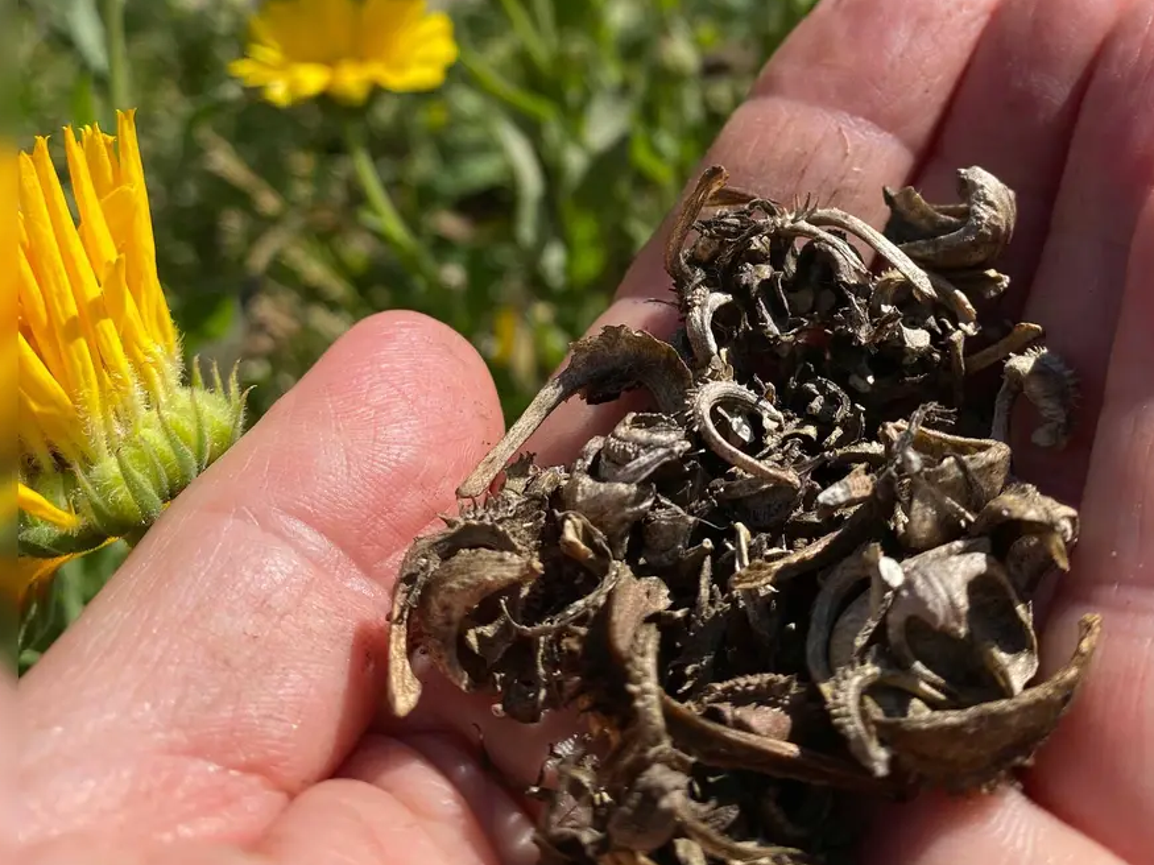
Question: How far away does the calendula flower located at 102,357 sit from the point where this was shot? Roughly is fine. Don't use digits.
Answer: fourteen centimetres

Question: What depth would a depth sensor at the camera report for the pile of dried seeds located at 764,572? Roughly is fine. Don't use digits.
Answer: fourteen centimetres

